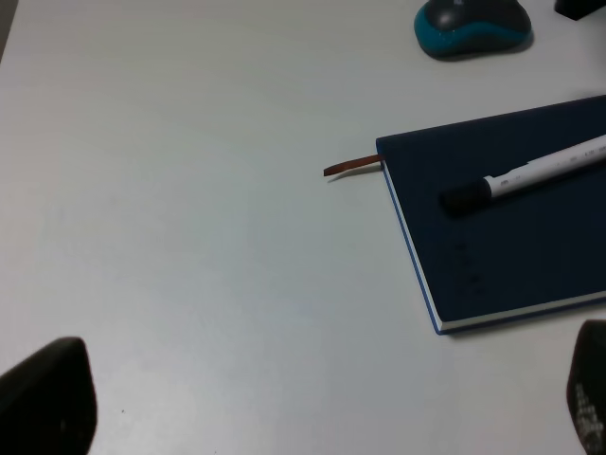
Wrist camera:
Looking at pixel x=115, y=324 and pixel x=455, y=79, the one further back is pixel x=455, y=79.
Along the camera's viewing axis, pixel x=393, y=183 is 16.1 inches out.
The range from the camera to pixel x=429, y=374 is 13.8 inches.
